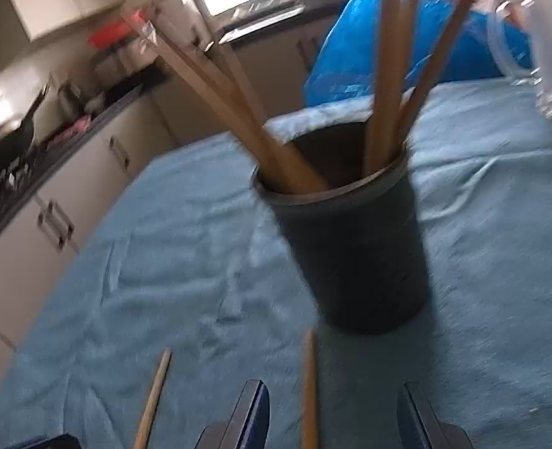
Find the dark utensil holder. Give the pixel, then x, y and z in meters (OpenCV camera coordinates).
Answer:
(360, 257), at (0.040, 0.015, 0.180)

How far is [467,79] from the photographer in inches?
19.54

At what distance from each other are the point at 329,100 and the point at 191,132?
1.127 metres

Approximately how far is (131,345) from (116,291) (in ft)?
0.307

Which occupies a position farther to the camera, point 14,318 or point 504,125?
point 14,318

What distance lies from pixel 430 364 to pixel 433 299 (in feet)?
0.149

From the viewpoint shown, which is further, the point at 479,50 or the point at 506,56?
the point at 479,50

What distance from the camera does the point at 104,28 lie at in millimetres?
1682

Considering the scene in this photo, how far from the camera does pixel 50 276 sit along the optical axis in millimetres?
1047

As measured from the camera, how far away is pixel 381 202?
0.165m

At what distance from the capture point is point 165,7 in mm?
1838

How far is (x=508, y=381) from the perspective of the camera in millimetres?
155

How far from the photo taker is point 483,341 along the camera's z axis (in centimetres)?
17.9

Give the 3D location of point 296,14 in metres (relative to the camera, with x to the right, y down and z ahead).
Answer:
(0.048, -0.779, 1.293)

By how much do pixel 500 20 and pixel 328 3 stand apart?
1.118 meters

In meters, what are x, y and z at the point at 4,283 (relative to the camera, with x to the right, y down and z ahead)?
(-0.772, 0.124, 0.892)

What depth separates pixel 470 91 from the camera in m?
0.424
